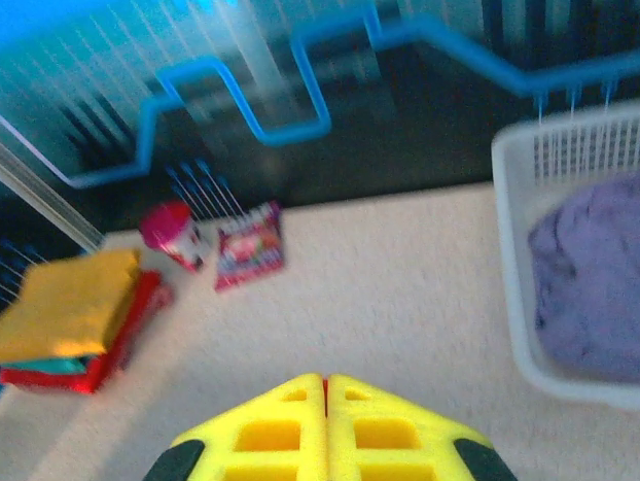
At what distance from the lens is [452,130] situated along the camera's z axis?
0.57 m

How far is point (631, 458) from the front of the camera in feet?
1.13

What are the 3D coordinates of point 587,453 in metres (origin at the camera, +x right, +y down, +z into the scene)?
(0.243, 0.194, 0.358)

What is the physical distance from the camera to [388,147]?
2.007 ft

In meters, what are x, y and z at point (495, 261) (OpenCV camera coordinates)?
(0.229, 0.027, 0.523)

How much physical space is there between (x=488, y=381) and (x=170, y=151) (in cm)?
61.0

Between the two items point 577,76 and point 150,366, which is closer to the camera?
point 577,76

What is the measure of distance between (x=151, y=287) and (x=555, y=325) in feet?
1.94

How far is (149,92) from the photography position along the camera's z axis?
2.053 ft

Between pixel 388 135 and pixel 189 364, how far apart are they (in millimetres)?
449

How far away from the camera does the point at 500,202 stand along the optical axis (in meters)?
0.45

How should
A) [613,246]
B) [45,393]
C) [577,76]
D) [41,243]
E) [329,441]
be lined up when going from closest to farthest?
[329,441] → [613,246] → [577,76] → [45,393] → [41,243]

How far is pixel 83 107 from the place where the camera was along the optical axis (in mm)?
674

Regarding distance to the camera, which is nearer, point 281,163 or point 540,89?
point 540,89

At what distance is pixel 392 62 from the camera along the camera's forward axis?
0.52 m

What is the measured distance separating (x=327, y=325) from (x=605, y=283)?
12.86 inches

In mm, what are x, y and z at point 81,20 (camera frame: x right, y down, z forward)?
(-329, -304, 557)

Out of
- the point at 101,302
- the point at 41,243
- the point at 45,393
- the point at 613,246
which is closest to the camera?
the point at 613,246

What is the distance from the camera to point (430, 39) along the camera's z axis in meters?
0.48

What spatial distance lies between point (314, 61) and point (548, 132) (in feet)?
1.02

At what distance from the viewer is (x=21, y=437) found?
2.041 ft

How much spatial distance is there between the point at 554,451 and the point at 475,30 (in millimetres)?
452
